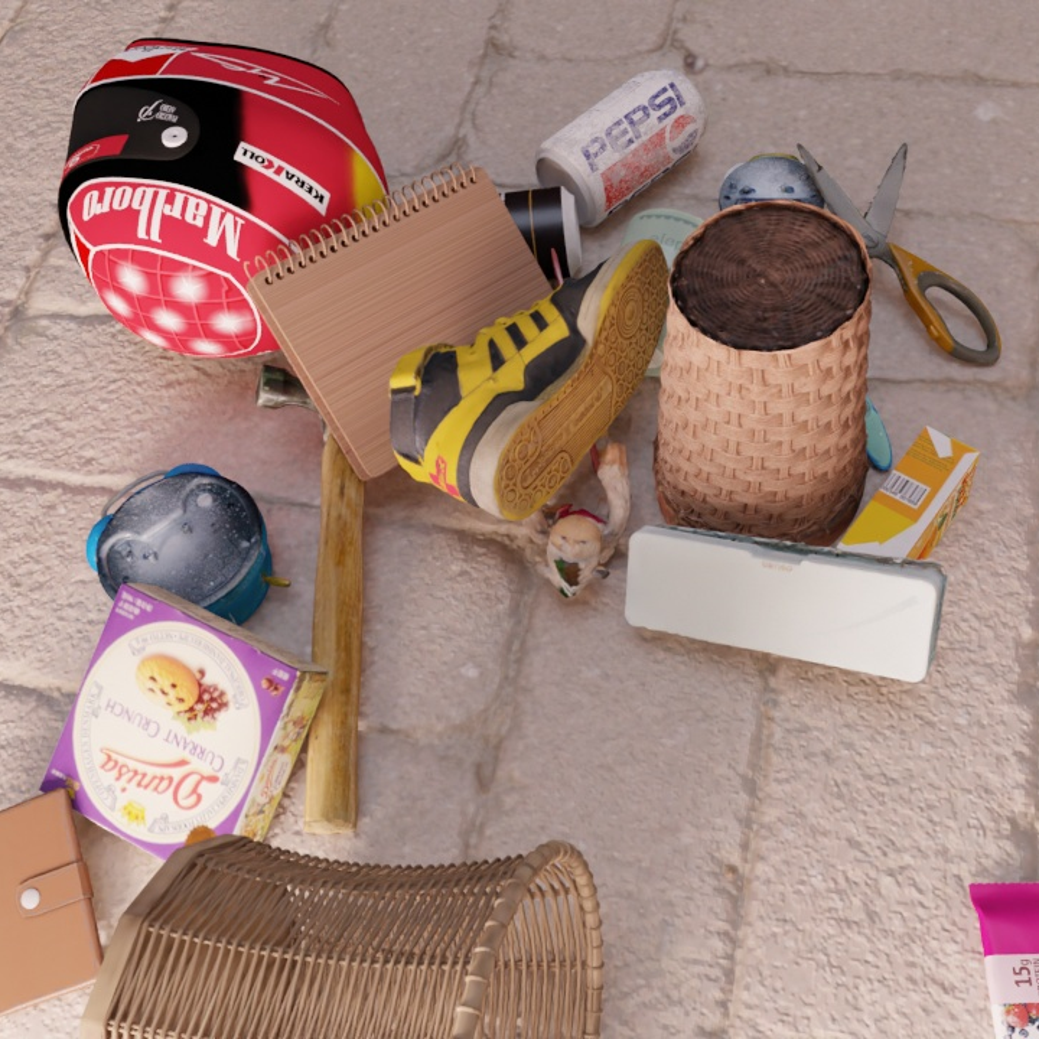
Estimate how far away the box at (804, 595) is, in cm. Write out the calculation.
Edges: (627, 581), (939, 625)
Actual span ≈ 19.8 cm
Span in the image = √((939 − 627)² + (625 − 581)²) = 315 px
Focal length ≈ 1320 px
Distance = focal length × actual span ÷ span in the image = 1320 × 19.8 ÷ 315 = 83.0 cm
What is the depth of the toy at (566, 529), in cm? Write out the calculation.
Edges: (626, 453), (527, 554)
Actual span ≈ 9.6 cm
Span in the image = √((626 − 527)² + (554 − 453)²) = 141 px
Distance = focal length × actual span ÷ span in the image = 1320 × 9.6 ÷ 141 = 89.9 cm
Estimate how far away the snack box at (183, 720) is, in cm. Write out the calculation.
Edges: (227, 621), (136, 847)
Actual span ≈ 15.4 cm
Span in the image = √((227 − 136)² + (847 − 621)²) = 244 px
Distance = focal length × actual span ÷ span in the image = 1320 × 15.4 ÷ 244 = 83.3 cm
